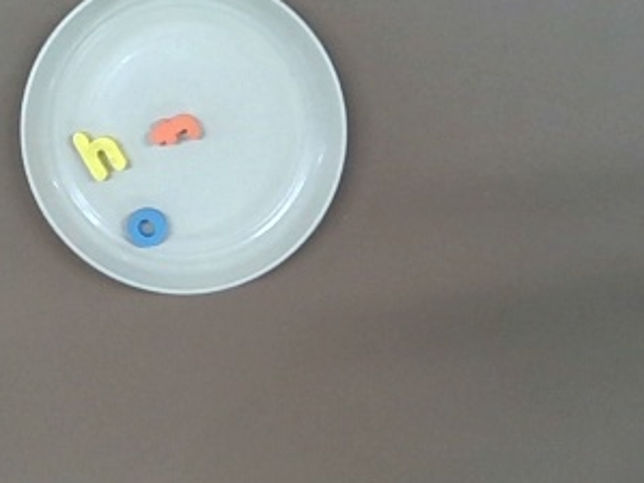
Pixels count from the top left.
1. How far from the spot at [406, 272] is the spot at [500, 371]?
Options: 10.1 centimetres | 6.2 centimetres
10.1 centimetres
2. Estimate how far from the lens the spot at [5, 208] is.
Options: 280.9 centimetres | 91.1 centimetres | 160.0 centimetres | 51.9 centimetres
51.9 centimetres
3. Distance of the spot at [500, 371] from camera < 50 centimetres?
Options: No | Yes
No
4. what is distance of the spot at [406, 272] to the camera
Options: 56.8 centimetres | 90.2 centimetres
56.8 centimetres
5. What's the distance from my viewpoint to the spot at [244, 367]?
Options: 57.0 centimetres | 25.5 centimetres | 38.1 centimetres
57.0 centimetres
